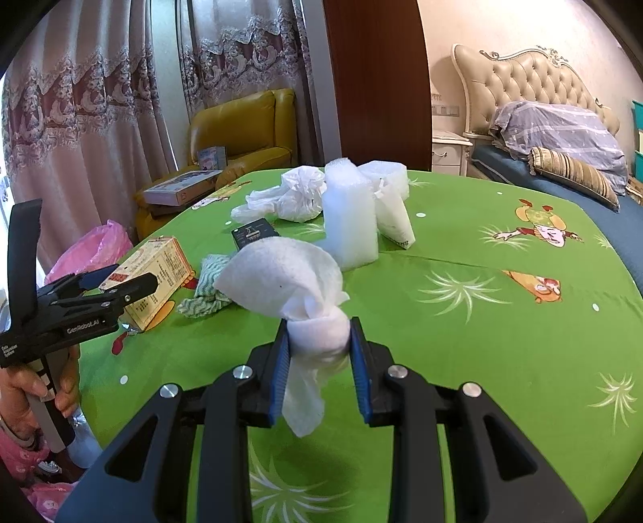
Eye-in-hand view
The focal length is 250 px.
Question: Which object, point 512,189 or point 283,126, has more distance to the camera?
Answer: point 283,126

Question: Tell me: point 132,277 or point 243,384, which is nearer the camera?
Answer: point 243,384

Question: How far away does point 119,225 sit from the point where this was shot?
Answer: roughly 14.8 in

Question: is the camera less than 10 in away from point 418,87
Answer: no

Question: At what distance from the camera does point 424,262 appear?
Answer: roughly 8.7 in

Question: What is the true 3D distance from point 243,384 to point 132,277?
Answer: roughly 7.6 in

